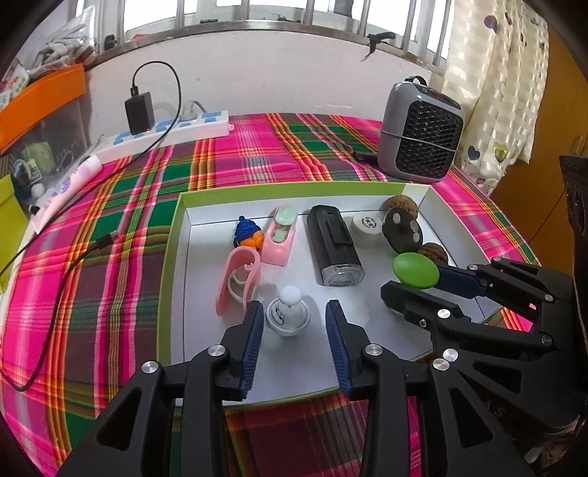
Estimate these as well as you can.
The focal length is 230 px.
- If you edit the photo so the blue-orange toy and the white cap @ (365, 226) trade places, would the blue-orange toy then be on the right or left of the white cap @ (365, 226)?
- Right
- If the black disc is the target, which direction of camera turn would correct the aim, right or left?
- Right
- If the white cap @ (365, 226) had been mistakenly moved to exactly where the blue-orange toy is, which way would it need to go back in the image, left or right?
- Right
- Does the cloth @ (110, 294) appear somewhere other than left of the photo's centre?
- No
